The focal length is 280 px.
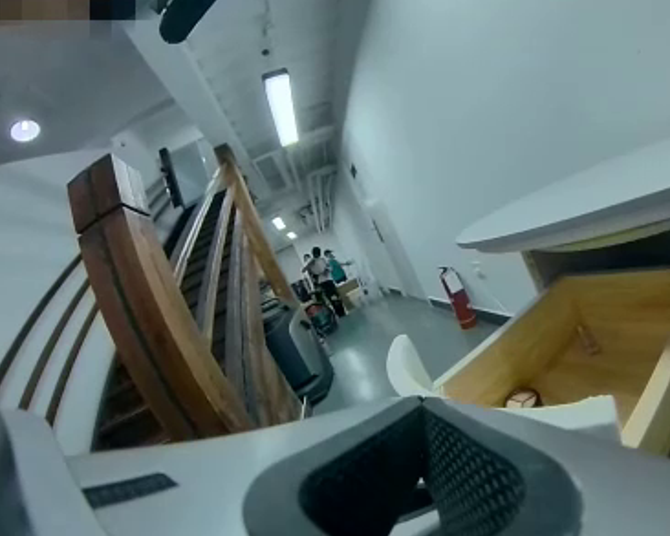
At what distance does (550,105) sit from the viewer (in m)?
0.601

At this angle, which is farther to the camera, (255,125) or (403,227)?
(255,125)

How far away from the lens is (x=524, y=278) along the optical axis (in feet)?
3.671

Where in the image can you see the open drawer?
(579, 337)

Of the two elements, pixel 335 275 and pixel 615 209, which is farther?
pixel 335 275

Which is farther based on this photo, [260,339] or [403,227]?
[403,227]

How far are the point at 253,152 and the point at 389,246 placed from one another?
1915 millimetres

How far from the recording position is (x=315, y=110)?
3010 millimetres

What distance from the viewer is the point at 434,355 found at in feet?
5.810

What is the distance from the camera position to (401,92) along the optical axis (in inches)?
56.62

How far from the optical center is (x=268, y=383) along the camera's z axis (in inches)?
56.55

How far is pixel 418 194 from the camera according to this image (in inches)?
73.03

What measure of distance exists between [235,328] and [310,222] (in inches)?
142.79

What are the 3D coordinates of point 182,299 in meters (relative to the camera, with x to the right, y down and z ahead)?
(-0.417, 0.081, 0.761)

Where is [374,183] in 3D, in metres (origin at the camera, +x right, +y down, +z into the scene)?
(0.361, -0.834, 2.683)

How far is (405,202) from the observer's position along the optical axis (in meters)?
2.143

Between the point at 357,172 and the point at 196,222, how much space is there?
2.142 meters

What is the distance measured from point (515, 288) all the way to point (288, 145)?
2.767 metres
